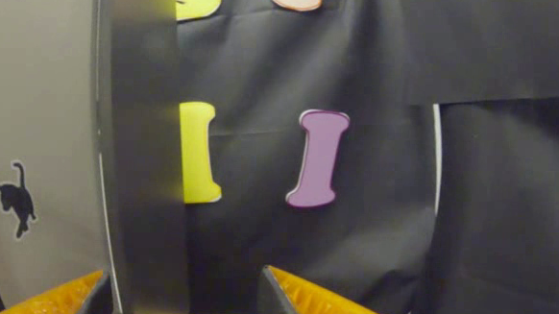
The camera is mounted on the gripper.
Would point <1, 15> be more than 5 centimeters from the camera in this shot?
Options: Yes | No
Yes
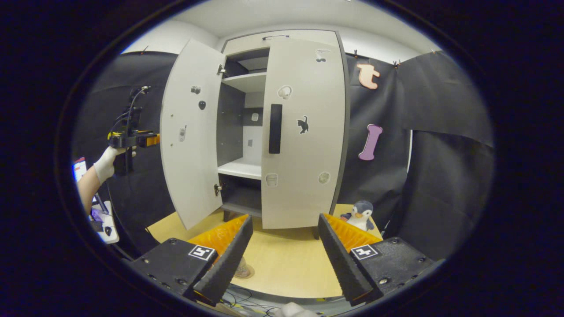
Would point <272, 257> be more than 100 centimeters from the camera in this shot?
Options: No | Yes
No
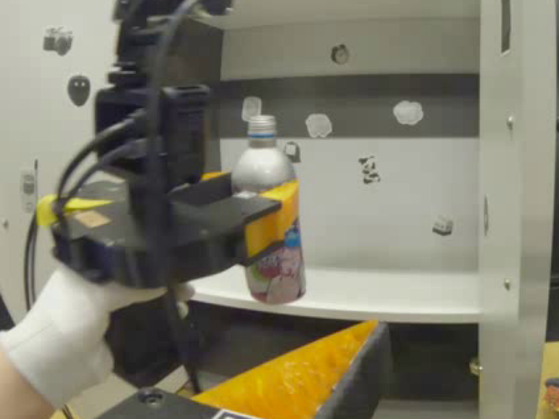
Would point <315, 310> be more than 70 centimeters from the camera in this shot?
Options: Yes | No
No
